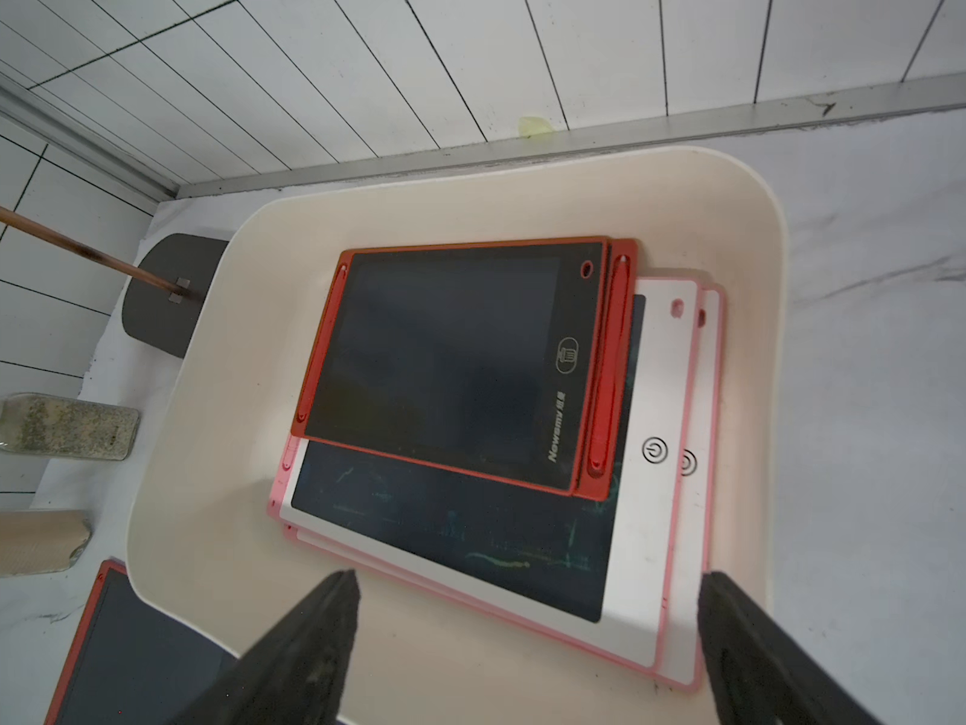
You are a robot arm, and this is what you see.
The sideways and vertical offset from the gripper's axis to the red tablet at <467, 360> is 4 cm to the left and 3 cm down.
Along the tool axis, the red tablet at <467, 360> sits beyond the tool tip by 18 cm.
